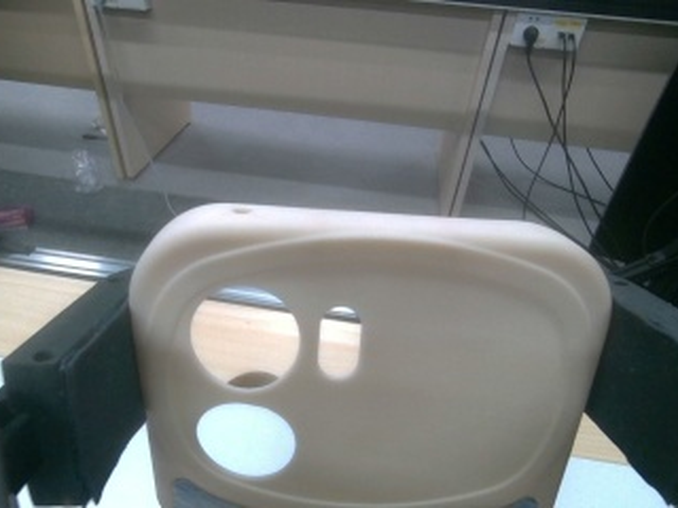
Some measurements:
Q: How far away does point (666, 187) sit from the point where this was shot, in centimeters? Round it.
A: Approximately 109 cm.
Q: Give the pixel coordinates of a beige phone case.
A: (378, 358)
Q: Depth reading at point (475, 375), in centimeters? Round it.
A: It's about 8 cm away.
